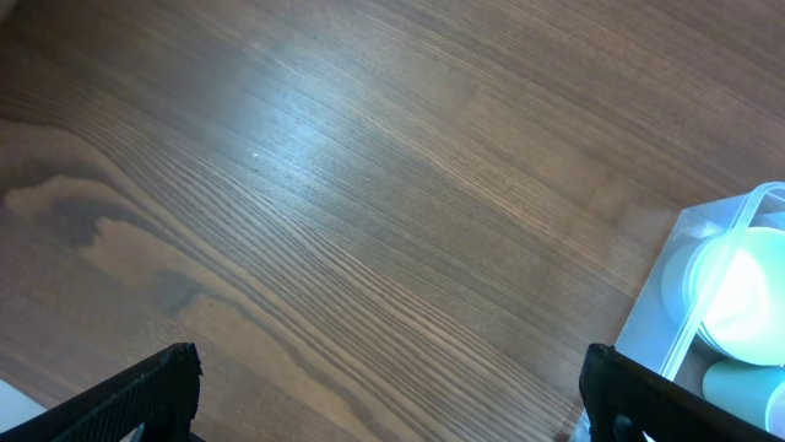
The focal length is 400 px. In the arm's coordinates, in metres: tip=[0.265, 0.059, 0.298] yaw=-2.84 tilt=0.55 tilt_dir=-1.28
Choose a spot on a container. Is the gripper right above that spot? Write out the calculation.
Container: at (650, 308)
Going straight down, the gripper lands at: (389, 282)
Error right in the picture ~ 0.251 m
Error up in the picture ~ -0.021 m
Picture right, in the arm's axes = (cos(yaw), sin(yaw)) = (cos(-2.84), sin(-2.84)) = (-0.955, -0.297)
Picture up, in the arm's axes = (-sin(yaw), cos(yaw)) = (0.297, -0.955)
Move = error right * picture right + error up * picture up = 0.251 * (-0.955, -0.297) + (-0.021) * (0.297, -0.955) = (-0.246, -0.054) m
New position = tip + move = (0.265, 0.059) + (-0.246, -0.054) = (0.019, 0.005) m
Length of the move = sqrt((-0.246)**2 + (-0.054)**2) = 0.252 m
Lined up (within 0.02 m)? 0.252 >= 0.02, so no
